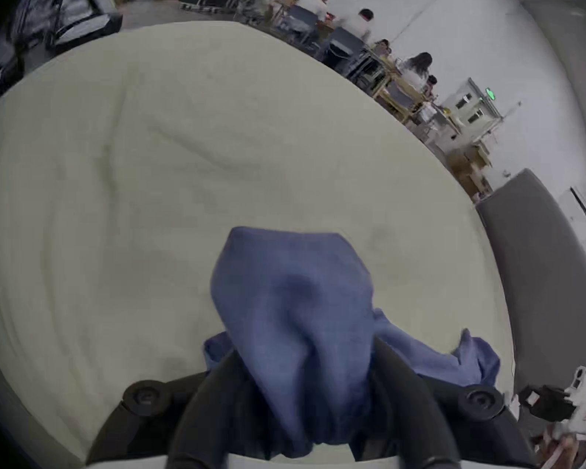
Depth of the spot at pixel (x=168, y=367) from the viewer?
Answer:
13.8 cm
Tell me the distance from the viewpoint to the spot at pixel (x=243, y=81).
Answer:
40.9 cm
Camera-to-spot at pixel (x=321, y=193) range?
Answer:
32.9 cm
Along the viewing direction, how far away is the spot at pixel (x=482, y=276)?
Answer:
55.3 cm
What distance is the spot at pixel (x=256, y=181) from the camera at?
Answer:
28.0 cm
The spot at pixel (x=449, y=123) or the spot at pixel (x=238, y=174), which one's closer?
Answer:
The spot at pixel (x=238, y=174)
